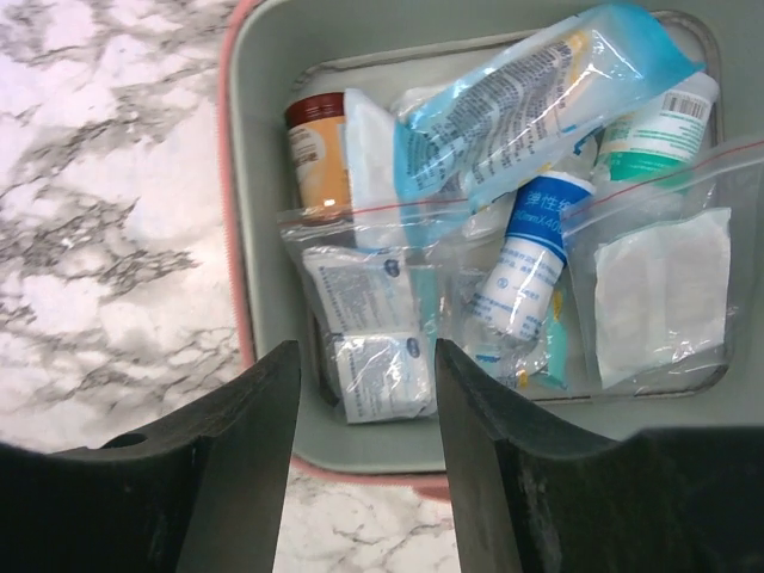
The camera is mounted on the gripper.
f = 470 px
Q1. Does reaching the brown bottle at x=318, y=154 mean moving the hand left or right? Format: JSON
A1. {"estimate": "left"}

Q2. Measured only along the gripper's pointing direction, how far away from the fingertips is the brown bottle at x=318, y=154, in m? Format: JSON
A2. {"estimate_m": 0.122}

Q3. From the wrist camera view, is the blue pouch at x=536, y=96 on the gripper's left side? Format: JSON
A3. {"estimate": false}

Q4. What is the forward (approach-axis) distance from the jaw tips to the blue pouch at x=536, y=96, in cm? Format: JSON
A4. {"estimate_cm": 12.8}

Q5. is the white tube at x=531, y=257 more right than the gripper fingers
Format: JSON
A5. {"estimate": true}

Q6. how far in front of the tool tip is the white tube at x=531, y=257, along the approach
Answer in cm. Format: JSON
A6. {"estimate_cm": 7.0}

